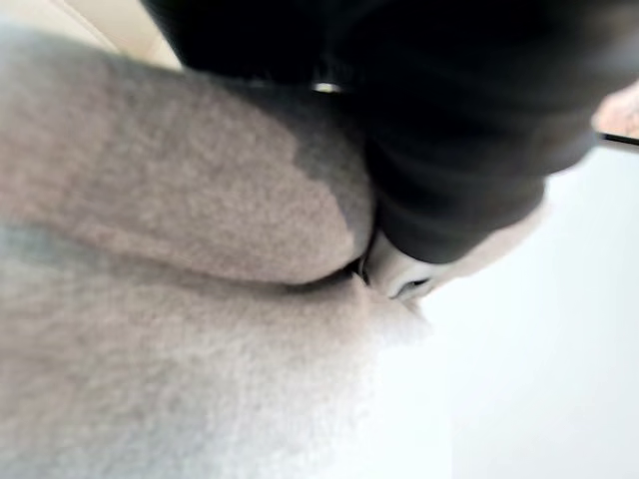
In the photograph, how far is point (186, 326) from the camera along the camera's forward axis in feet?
0.212

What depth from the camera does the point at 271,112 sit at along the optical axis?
0.060 metres

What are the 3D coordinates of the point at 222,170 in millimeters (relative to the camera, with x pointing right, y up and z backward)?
(-21, 15, -60)

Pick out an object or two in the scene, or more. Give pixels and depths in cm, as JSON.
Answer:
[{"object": "grey cushion", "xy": [179, 329], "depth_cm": 6.4}]

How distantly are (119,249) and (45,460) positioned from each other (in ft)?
0.121

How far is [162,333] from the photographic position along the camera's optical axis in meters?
0.062

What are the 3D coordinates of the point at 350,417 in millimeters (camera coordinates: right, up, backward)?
(6, -43, -78)

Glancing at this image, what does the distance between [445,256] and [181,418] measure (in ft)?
0.210

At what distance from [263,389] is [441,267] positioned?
0.050m

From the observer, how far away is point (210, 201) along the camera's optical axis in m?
0.061

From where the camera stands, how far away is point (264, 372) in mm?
70

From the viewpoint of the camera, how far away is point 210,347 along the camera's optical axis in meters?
0.066

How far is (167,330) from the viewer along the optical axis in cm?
6.3

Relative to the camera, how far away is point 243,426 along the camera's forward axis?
6.5cm

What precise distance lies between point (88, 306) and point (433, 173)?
0.070 m
